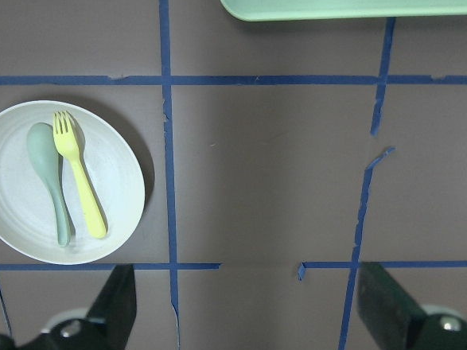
Forward distance along the tool axis, fingertips to the plate at (11, 198) (inches)?
=> About 11.0 in
Should the TCP slide left or right to align with the plate at (11, 198)?
=> Left
